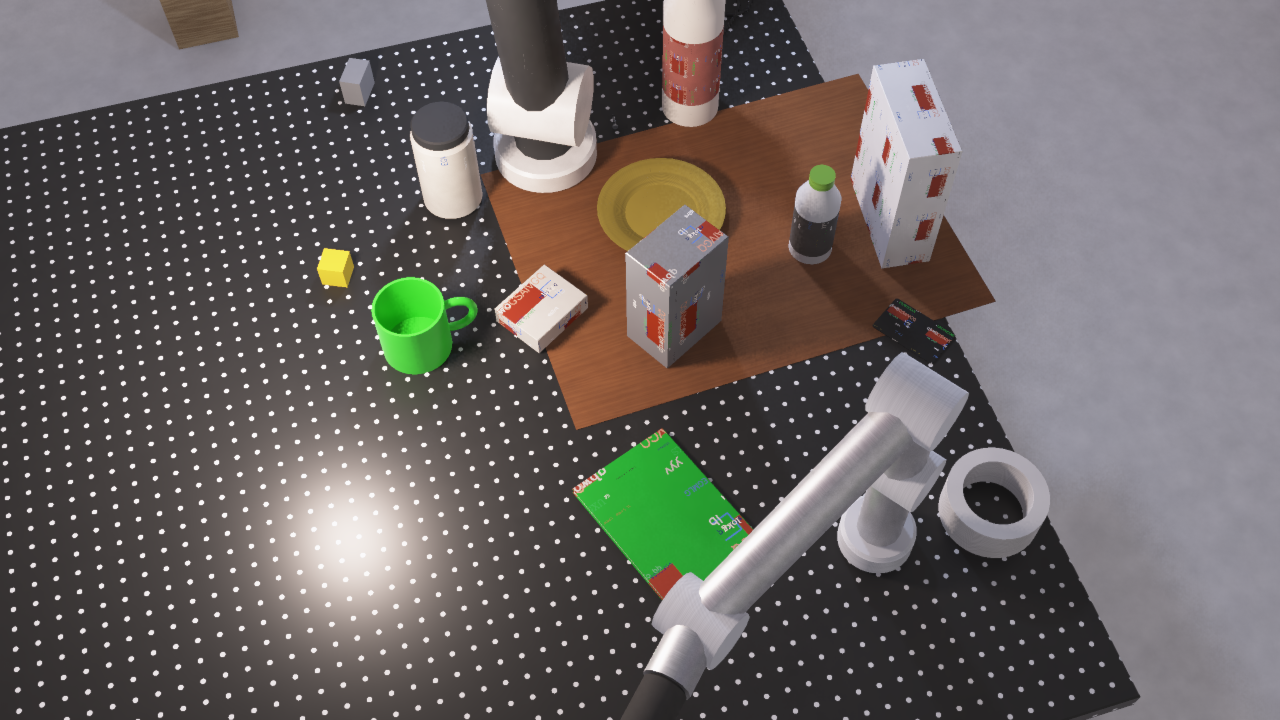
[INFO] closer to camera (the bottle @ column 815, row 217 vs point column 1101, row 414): the bottle @ column 815, row 217
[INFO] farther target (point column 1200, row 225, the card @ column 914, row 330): point column 1200, row 225
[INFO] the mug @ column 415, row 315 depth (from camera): 1.61 m
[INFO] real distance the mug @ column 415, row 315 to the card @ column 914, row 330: 0.60 m
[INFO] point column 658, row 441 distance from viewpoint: 1.52 m
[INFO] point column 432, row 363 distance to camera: 1.57 m
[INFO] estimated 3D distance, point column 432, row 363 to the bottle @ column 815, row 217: 0.48 m
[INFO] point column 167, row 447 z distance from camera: 1.53 m
